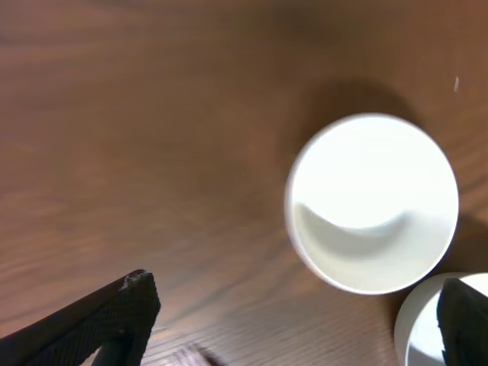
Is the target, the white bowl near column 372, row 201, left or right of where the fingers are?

right

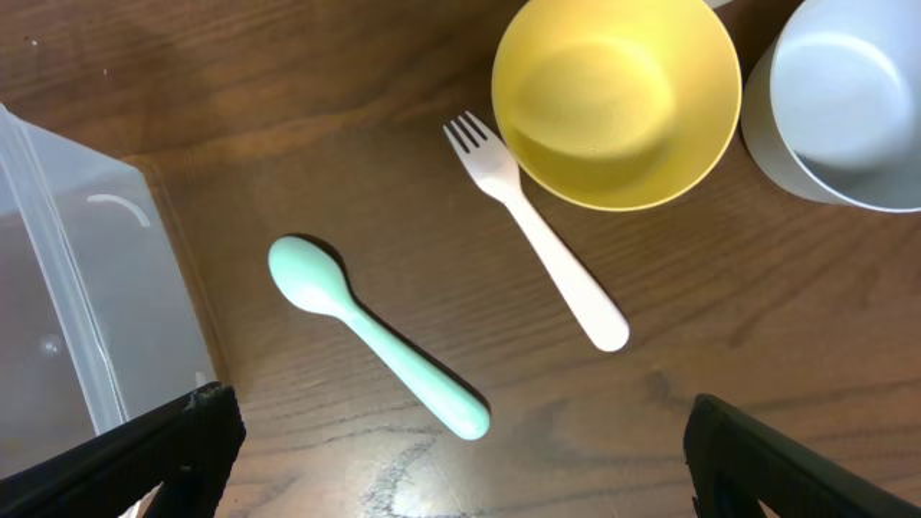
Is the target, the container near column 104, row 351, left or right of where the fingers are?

left

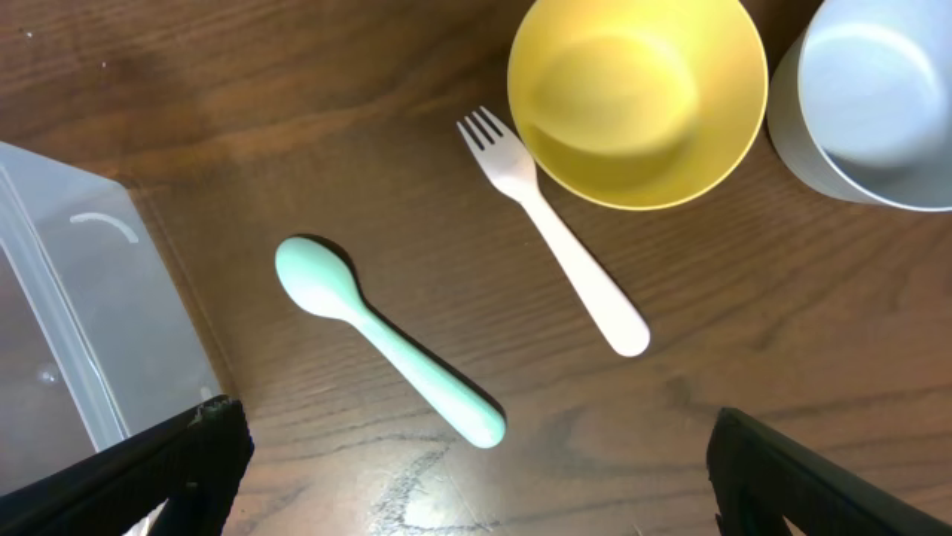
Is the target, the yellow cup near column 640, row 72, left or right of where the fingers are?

right

